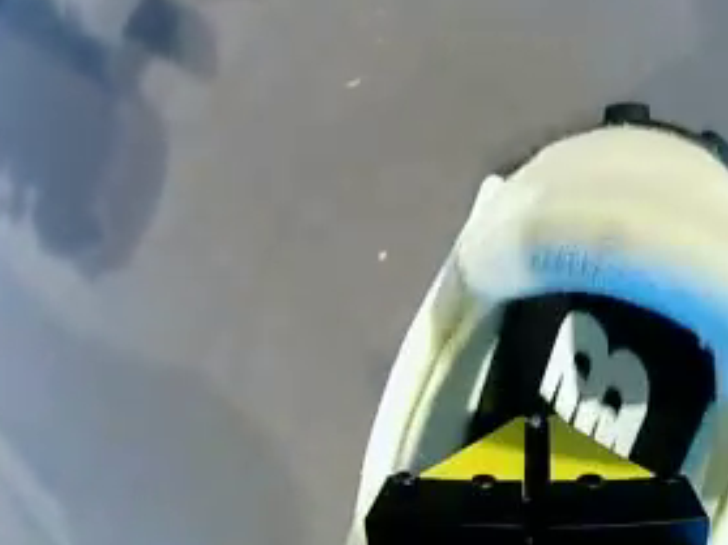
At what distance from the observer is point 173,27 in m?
0.22

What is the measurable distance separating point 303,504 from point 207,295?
0.09 metres

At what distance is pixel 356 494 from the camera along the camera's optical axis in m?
0.20

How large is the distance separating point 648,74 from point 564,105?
0.03m

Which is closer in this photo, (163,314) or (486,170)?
(486,170)

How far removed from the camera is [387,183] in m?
0.18

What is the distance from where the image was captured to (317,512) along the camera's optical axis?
207mm

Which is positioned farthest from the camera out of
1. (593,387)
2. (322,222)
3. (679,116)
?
(322,222)

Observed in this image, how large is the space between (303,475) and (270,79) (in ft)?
0.49

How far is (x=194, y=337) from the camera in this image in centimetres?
22.0

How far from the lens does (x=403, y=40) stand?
178 mm

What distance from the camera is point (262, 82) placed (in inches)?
7.87

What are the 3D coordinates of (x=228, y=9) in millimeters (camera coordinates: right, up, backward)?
(-63, 104, -205)

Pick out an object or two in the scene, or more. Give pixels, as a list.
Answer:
- black insole [591,366]
- white heel collar [637,251]

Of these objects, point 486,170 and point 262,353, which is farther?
point 262,353

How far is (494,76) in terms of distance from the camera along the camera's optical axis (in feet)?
0.55

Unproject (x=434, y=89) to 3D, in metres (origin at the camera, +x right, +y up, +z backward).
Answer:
(0.022, 0.060, -0.175)

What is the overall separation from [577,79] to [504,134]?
0.03 meters
